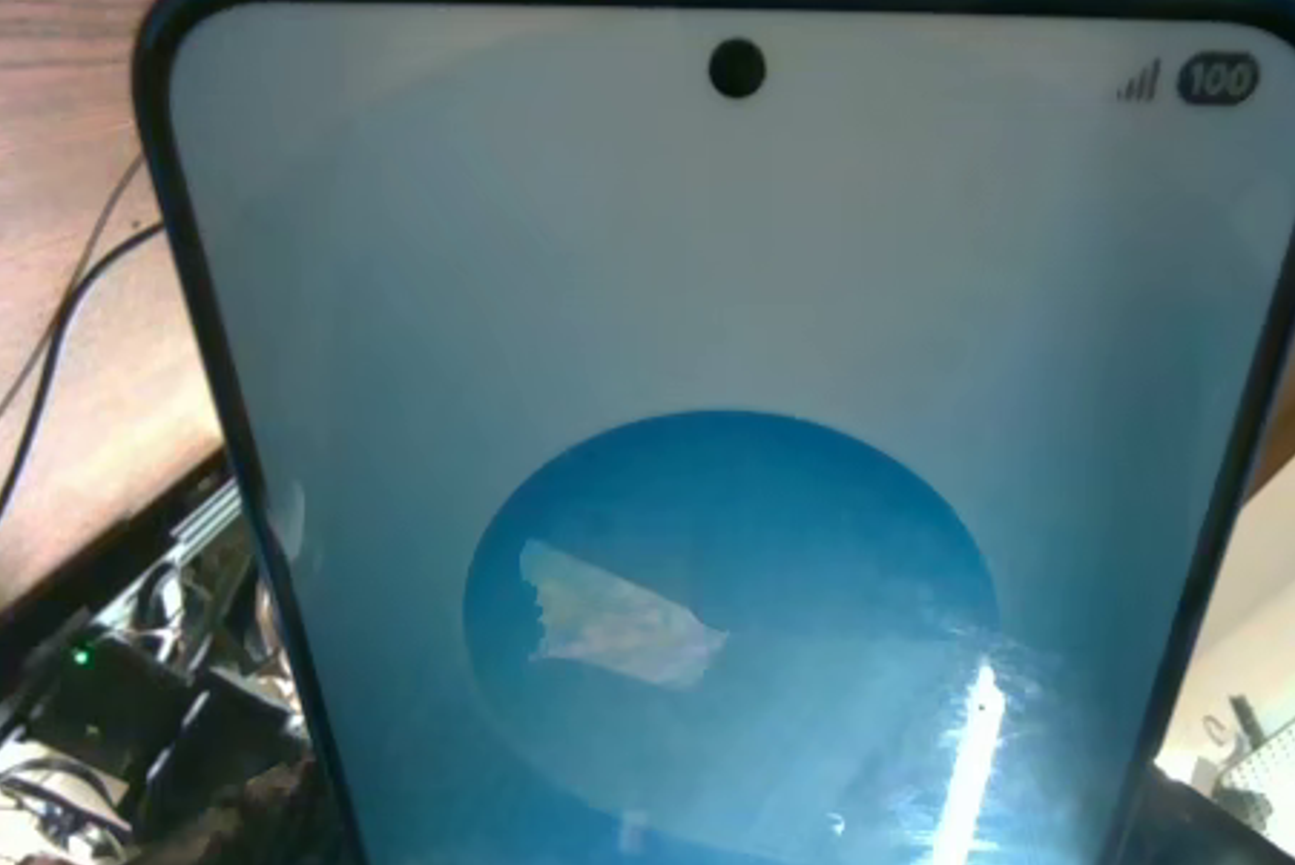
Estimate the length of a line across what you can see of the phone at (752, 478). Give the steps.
Real span ≈ 7.8 cm
Endpoints: (240, 475), (1242, 481)
Apparent span = √((1242 - 240)² + (481 - 475)²) = 1002 px
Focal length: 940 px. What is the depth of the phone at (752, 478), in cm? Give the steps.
Distance = focal length × real span / apparent span = 940 × 7.8 / 1002 = 7.3 cm
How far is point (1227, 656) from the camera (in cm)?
297.9
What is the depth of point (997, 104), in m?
0.060
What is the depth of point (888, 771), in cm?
8.7
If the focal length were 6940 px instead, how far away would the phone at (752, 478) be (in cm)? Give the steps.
Distance = focal length × real span / apparent span = 6940 × 7.8 / 1002 = 54.0 cm
